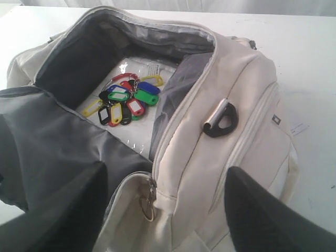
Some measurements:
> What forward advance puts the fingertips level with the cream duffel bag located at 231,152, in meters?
0.142 meters more.
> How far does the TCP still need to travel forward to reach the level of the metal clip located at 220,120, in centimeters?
Estimated 17.0 centimeters.
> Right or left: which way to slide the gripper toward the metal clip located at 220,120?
Hmm, right.
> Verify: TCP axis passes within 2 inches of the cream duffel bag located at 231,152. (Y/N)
N
